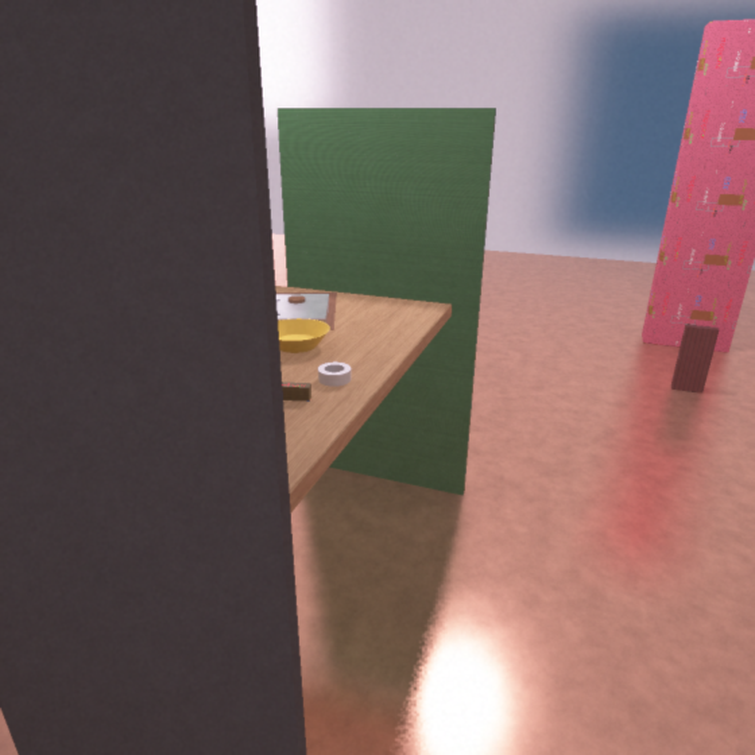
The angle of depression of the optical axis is 24°.
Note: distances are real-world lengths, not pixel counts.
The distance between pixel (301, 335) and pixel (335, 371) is 18.4 centimeters.
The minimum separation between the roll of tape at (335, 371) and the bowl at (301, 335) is 8.3 centimeters.
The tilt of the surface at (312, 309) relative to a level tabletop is 0°.
